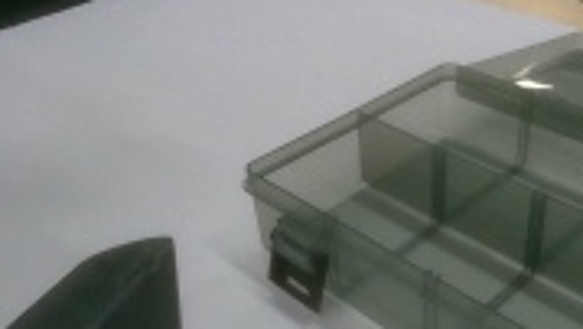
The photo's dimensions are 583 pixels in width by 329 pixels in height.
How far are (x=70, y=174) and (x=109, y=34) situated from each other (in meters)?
0.181

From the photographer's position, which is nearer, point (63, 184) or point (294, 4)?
point (63, 184)

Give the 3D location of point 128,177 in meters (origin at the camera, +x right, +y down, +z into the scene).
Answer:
(-0.080, 0.007, 0.369)

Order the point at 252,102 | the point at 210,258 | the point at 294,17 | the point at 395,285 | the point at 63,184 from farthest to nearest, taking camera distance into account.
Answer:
the point at 294,17
the point at 252,102
the point at 63,184
the point at 210,258
the point at 395,285

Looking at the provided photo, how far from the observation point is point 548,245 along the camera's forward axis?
0.856 feet

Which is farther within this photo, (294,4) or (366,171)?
(294,4)

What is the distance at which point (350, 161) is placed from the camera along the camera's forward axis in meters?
0.324

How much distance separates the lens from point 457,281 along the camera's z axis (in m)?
0.274

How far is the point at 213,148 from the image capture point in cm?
38.6

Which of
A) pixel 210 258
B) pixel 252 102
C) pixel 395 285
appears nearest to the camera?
pixel 395 285

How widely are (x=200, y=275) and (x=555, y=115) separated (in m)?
0.172

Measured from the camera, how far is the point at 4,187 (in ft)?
1.224

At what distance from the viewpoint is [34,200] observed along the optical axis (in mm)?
361

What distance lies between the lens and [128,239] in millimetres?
326

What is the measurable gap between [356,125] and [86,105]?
0.636 feet

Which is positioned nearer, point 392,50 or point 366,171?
point 366,171

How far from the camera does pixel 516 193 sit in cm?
26.2

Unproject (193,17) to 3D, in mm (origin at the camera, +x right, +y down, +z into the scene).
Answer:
(-69, -105, 541)

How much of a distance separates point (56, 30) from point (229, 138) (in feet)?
0.705

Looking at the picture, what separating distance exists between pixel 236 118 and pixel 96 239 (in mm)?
115

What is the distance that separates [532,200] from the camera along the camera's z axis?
0.255 metres

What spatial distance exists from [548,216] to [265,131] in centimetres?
18.1

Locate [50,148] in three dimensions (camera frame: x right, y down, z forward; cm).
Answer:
(-12.8, -0.8, 40.2)
